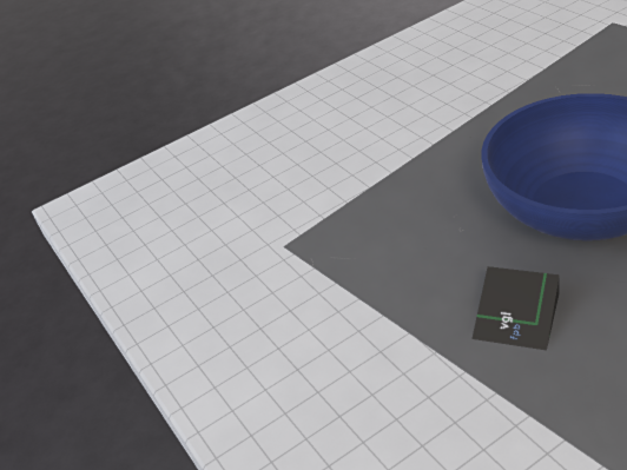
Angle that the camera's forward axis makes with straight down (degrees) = 51
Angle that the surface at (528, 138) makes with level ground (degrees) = 62
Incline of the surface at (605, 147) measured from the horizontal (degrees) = 45
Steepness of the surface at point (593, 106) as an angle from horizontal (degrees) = 82
